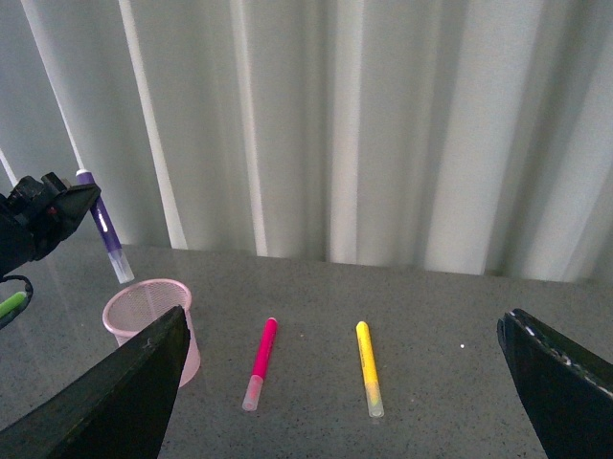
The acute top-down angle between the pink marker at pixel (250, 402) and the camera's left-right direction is 83 degrees.
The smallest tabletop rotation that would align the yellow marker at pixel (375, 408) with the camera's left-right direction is 90 degrees.
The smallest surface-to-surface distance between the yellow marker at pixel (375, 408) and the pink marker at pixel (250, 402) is 4 in.
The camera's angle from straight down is 62 degrees.
